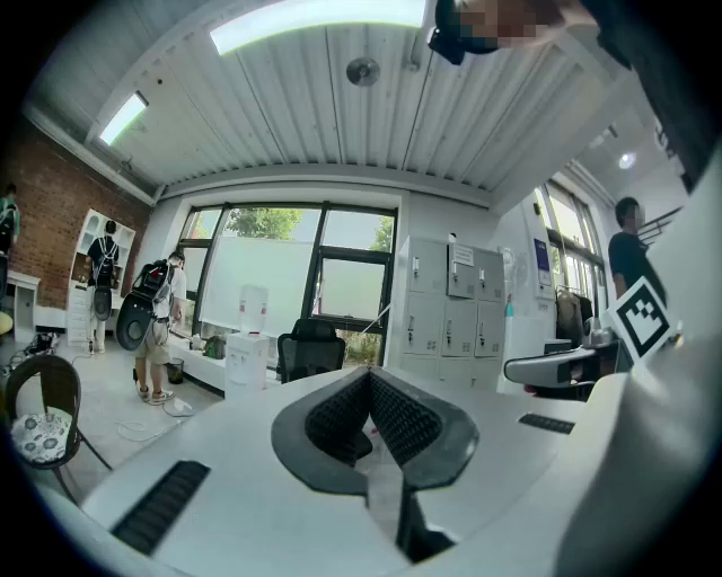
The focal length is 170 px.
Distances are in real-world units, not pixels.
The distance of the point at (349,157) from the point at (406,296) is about 169.7 cm.
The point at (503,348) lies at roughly 115.8 cm from the camera.
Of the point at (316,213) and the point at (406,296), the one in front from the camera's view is the point at (406,296).
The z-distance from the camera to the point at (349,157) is 166.5 cm.
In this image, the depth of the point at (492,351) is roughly 114.0 cm.
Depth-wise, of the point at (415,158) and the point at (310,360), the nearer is the point at (310,360).
